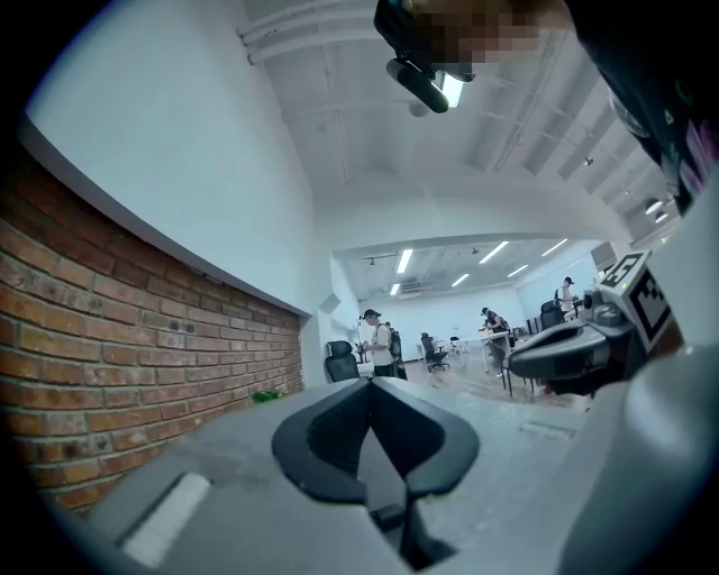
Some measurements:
[request] As seen in the photo, which lies farther from the camera: the spot at column 238, row 407 or the spot at column 480, row 275?
[reply] The spot at column 480, row 275
[request] In this picture, how far from the camera is the spot at column 285, row 163 (metres)? Round it.
[reply] About 1.2 m
[request] Range to the spot at column 503, row 293 (metres)? Round it.
[reply] About 4.4 m
[request] How far back from the lens is the spot at column 334, row 350 (metres)? Round it.
[reply] About 1.5 m
[request] Distance from camera to the spot at column 440, row 245: does it exceed 4 m?
[reply] No
[request] Could you estimate how far the spot at column 458, row 368 is from the camera (metres)? Round it.
[reply] About 3.7 m
